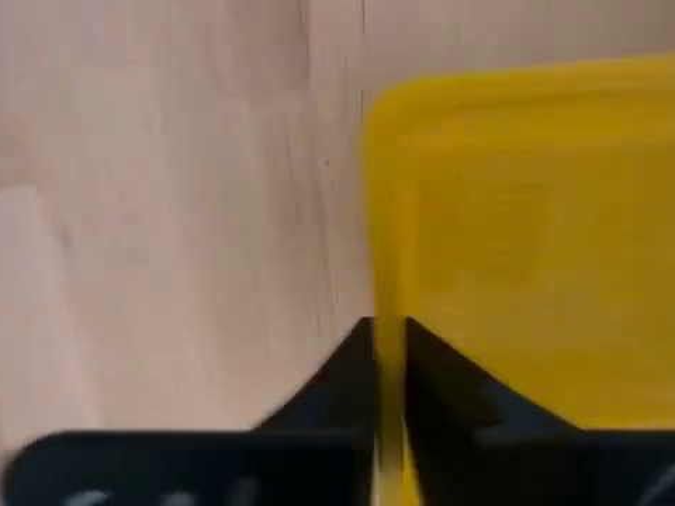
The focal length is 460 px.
What distance is there between the point at (431, 93) and the point at (16, 388), in m?
=> Approximately 0.177 m.
Which one is closer to the lens, the point at (516, 311) or the point at (41, 288), in this image?
=> The point at (516, 311).
What's the distance from my viewpoint to the point at (16, 388), in m?
=> Approximately 0.168 m.
Measure the straight-line distance from the point at (415, 124) to the point at (516, 311). Measure in m.
=> Approximately 0.063 m.
From where this photo was taken, how far away is the point at (314, 253), in m?
=> Approximately 0.145 m.
How far away from the viewer does the point at (415, 124) sit, in m?
=> Approximately 0.126 m.
